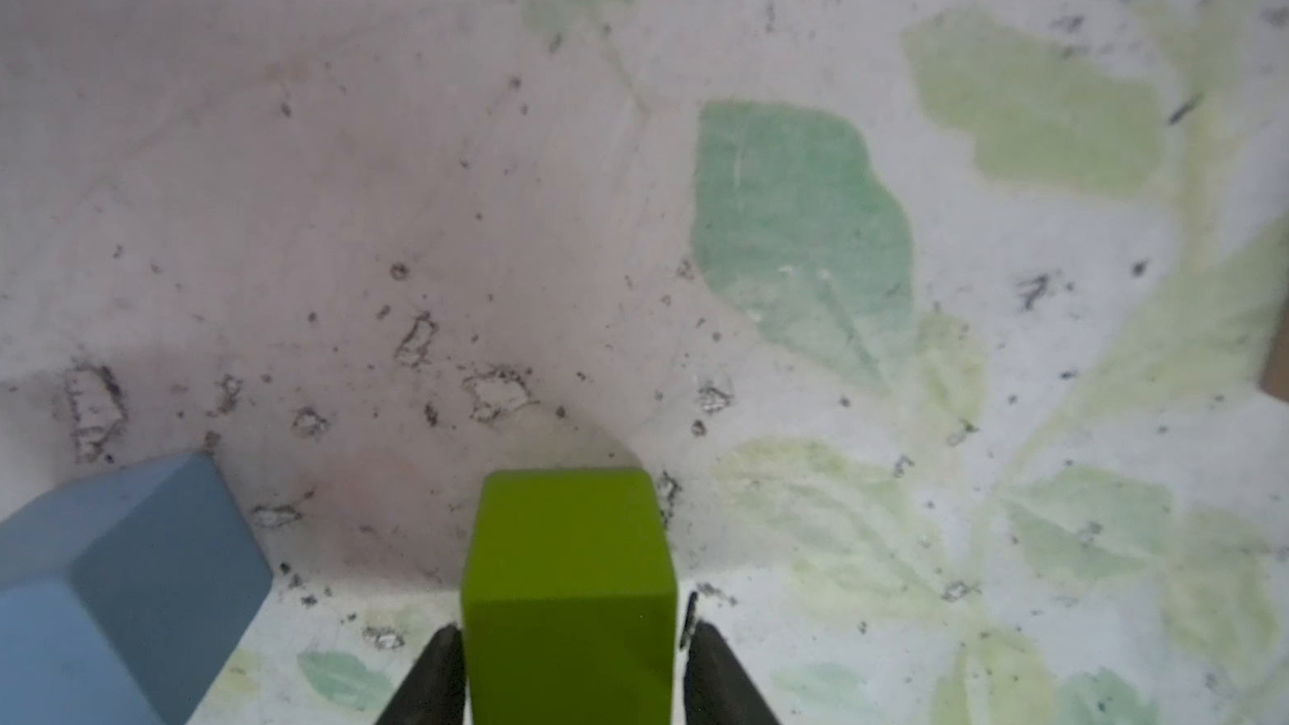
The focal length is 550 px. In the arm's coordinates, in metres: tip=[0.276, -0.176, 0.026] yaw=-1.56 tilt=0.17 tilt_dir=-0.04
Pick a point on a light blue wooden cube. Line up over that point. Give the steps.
Light blue wooden cube: at (65, 613)
Where the gripper would land: (573, 667)
Gap right in the picture ≈ -0.067 m
Gap up in the picture ≈ 0.024 m
Picture right, in the arm's axes = (cos(yaw), sin(yaw)) = (cos(-1.56), sin(-1.56)) = (0.011, -1.000)
Picture up, in the arm's axes = (-sin(yaw), cos(yaw)) = (1.000, 0.011)
Move = gap right * picture right + gap up * picture up = -0.067 * (0.011, -1.000) + 0.024 * (1.000, 0.011) = (0.023, 0.067) m
Goal = tip + move = (0.276, -0.176) + (0.023, 0.067) = (0.299, -0.109) m
Distance to move = sqrt(0.023^2 + 0.067^2) = 0.071 m
Lined up before the move (within 0.02 m)? 0.071 >= 0.02, so no
